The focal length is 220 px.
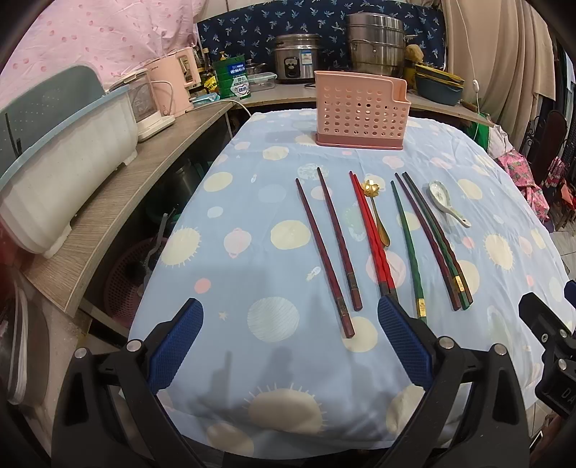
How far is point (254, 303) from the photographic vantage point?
20.8 centimetres

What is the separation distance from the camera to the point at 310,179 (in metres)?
0.334

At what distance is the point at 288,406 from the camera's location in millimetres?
139

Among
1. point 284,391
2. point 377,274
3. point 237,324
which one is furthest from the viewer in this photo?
point 377,274

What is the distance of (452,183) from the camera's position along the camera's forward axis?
12.03 inches

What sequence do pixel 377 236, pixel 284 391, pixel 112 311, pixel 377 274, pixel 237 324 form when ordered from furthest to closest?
pixel 112 311 → pixel 377 236 → pixel 377 274 → pixel 237 324 → pixel 284 391

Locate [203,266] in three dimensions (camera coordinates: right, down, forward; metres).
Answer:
(-0.099, 0.038, 0.244)

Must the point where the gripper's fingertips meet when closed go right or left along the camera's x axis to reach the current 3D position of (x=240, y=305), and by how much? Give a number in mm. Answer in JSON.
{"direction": "left", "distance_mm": 47}

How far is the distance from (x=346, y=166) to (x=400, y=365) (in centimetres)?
30.5

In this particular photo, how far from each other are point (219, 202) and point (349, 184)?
0.196m

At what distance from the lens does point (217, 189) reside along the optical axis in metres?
0.343

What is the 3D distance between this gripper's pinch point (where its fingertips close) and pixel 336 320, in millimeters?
86

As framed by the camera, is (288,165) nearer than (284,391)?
No

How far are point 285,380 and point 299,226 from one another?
0.176 meters

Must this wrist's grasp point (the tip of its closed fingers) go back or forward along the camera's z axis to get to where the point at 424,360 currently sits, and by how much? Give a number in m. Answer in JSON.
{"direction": "back", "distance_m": 0.070}

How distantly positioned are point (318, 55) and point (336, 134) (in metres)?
0.757

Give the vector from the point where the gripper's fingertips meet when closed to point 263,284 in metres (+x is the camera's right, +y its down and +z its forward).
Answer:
(-0.025, 0.017, 0.092)

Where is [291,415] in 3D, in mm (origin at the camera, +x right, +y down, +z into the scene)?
(2, 146, 133)

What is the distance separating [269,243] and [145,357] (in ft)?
0.659

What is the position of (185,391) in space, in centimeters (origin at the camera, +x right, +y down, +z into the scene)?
(-9.4, 14.4, 14.7)

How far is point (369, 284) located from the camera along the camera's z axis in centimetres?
21.0

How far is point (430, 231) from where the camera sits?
24.1 centimetres

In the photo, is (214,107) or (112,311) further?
(214,107)

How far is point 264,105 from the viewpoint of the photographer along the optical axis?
27.33 inches

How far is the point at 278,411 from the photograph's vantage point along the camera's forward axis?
5.37 inches

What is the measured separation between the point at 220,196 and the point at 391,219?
0.825 ft

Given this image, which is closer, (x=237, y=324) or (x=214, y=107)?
(x=237, y=324)
